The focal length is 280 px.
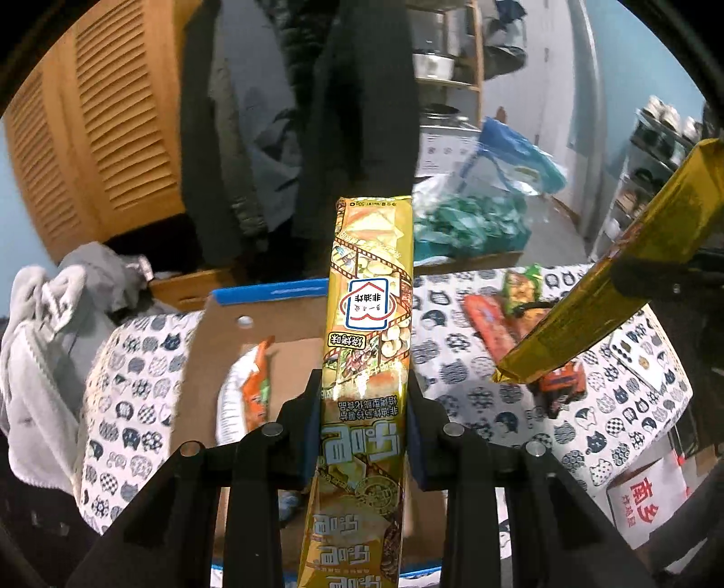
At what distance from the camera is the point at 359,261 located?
0.421 feet

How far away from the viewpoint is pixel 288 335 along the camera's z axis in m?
0.381

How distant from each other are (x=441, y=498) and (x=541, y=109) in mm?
2128

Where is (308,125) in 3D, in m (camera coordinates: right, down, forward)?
(-0.109, -0.377, 0.489)

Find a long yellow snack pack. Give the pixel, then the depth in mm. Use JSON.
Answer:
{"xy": [369, 317], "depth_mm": 117}

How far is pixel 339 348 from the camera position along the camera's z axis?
0.366ft

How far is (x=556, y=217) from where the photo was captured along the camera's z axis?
1386 mm

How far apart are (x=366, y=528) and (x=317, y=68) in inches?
26.77

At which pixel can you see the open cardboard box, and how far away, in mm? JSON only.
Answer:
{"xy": [204, 344], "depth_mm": 282}

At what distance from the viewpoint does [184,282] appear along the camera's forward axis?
2.449 feet

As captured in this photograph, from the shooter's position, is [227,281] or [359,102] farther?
[227,281]

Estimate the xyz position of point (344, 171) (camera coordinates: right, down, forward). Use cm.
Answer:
(-3.7, -31.1, 59.4)

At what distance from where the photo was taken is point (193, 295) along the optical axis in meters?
0.782

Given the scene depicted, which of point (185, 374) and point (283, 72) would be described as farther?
point (283, 72)

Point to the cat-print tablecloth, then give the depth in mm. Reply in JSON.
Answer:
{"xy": [475, 398], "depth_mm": 309}

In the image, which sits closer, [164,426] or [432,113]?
[164,426]

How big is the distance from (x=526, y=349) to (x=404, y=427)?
0.133 meters

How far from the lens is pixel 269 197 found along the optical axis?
54.0 cm

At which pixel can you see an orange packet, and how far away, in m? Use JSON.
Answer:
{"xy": [256, 385], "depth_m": 0.299}

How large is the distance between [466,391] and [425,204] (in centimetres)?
46.3

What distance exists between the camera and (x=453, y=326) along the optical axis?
388 mm
